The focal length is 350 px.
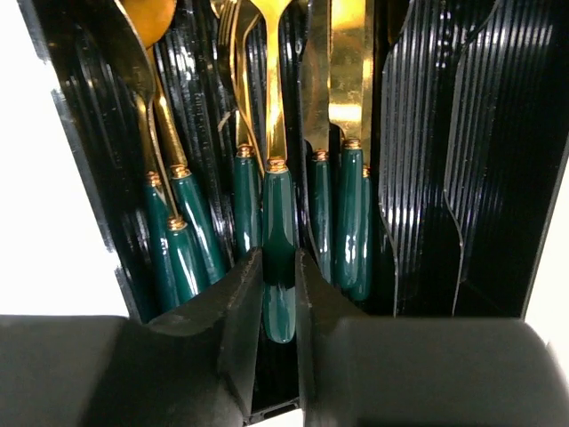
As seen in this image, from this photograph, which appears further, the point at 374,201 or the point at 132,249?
the point at 374,201

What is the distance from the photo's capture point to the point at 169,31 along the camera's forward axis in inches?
5.41

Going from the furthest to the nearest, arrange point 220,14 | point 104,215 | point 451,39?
point 451,39, point 220,14, point 104,215

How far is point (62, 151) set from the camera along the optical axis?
0.487 feet

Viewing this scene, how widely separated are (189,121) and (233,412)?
117 millimetres

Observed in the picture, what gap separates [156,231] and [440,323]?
0.473ft

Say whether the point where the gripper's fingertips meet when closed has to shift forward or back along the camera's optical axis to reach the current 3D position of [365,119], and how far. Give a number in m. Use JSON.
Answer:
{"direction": "forward", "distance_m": 0.026}

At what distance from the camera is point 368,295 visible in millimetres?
212

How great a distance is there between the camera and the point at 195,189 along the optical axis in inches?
6.28

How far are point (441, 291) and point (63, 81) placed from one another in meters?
0.222

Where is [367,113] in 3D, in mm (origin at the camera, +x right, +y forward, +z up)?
(38, 175, 49)

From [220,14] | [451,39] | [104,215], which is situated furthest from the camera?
[451,39]

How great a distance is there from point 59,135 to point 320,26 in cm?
12.2

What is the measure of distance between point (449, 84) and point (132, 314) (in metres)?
0.187

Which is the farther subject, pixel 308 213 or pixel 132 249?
pixel 308 213

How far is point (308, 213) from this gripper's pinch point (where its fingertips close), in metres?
0.042

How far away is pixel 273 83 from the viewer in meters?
0.128

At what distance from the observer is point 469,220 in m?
0.231

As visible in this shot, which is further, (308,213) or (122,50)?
(308,213)

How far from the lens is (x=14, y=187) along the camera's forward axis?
14.8cm

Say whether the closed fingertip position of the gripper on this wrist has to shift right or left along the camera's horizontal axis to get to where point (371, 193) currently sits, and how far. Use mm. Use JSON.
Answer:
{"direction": "right", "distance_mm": 49}

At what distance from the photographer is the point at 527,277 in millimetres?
206

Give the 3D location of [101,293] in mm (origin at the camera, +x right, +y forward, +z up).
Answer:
(-99, 179, -42)

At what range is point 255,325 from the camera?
122mm

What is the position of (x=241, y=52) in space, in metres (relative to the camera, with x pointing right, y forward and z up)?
(-0.021, 0.145, 0.067)

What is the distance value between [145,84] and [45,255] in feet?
0.321

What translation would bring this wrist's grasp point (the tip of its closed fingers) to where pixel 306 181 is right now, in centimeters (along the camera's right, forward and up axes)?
(1.3, 3.1, 3.4)
